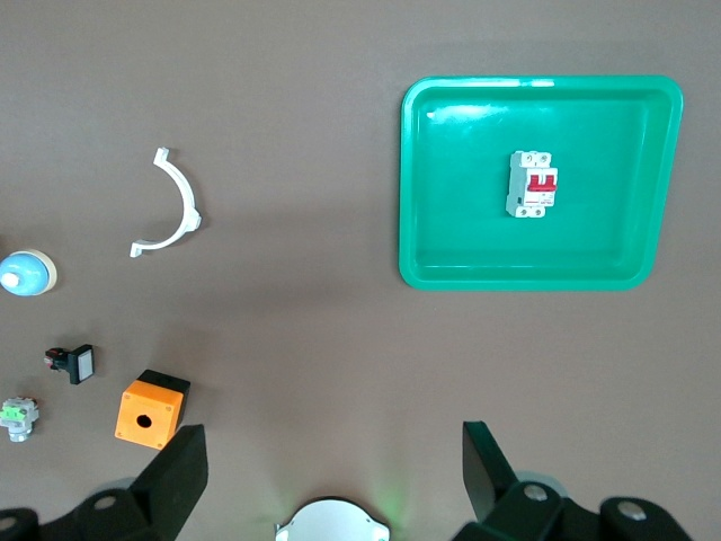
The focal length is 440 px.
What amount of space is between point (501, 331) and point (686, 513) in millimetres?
459

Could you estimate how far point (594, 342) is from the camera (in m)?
0.625

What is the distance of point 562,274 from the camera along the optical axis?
1.908 ft

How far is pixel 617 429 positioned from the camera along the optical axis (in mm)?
666

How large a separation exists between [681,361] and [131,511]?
2.445ft

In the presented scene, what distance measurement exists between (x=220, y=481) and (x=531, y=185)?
65.3cm

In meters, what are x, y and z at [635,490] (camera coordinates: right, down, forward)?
(0.441, 0.353, 0.698)

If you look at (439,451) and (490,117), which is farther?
(439,451)

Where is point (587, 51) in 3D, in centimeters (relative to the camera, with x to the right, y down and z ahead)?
(26.9, -26.5, 51.8)

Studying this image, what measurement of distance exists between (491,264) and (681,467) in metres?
0.465

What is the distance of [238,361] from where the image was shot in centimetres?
64.8

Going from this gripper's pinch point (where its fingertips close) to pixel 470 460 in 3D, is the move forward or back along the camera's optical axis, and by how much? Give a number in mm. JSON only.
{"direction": "back", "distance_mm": 26}

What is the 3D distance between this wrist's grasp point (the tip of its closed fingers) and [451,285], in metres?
0.437

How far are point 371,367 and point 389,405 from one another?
0.069 m

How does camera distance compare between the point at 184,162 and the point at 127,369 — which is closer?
the point at 184,162

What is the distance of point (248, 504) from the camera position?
724mm

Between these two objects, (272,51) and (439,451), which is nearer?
(272,51)

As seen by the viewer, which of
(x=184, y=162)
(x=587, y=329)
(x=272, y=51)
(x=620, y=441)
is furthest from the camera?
(x=620, y=441)

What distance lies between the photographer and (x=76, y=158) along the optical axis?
0.567m

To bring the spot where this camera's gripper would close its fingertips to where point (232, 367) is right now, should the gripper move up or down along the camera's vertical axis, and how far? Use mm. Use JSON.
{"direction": "down", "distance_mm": 83}

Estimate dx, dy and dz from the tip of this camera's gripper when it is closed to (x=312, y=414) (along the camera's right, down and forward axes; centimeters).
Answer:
(-6.7, 15.9, 50.7)

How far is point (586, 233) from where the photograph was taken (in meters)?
0.580

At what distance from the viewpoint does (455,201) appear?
22.54 inches

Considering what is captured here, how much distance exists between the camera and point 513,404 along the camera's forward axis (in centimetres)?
65.8

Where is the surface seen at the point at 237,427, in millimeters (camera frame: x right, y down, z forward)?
(-198, 244, 681)

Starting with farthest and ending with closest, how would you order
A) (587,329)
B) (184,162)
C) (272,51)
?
(587,329)
(184,162)
(272,51)

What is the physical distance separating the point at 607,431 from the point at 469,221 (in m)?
0.402
